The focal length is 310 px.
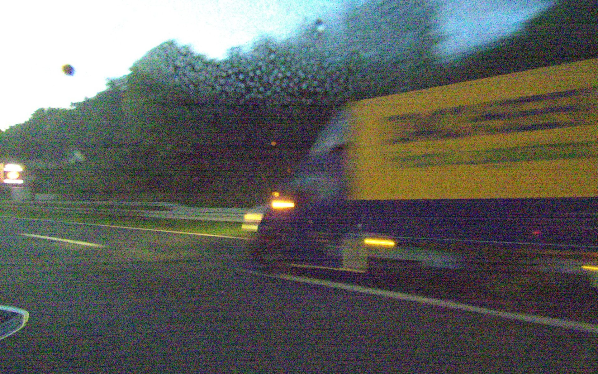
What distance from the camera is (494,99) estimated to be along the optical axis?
3985 mm

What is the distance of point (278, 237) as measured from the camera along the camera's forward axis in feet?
18.9

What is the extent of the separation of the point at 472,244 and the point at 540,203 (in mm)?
893

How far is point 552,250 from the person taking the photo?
3.64 m

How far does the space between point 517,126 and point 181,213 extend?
13.4 meters

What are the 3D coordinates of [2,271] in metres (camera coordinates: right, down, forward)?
(-5.84, 1.50, 6.03)

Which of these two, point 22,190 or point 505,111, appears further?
point 22,190

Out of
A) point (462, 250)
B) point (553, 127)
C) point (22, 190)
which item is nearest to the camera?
point (553, 127)

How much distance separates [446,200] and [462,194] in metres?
0.21

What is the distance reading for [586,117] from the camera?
3.50 metres

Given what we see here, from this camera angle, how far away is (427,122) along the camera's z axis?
438 cm

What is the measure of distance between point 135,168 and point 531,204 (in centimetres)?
2729

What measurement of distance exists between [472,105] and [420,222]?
1.67 meters

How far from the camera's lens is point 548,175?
3706 mm

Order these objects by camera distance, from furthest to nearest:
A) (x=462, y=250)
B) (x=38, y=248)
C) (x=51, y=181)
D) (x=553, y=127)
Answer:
(x=51, y=181)
(x=38, y=248)
(x=462, y=250)
(x=553, y=127)

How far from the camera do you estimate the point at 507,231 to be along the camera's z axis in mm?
3864

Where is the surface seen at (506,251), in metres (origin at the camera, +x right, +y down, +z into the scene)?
(2.90, 0.79, 4.27)

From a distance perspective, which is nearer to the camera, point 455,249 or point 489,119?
point 489,119

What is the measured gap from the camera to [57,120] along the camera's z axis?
41.4m

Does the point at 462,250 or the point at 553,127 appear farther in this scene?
the point at 462,250

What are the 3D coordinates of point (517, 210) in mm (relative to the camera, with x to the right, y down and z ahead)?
(2746, 219, 3843)

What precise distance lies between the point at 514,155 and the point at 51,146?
45.7 m

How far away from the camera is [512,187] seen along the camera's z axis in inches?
153
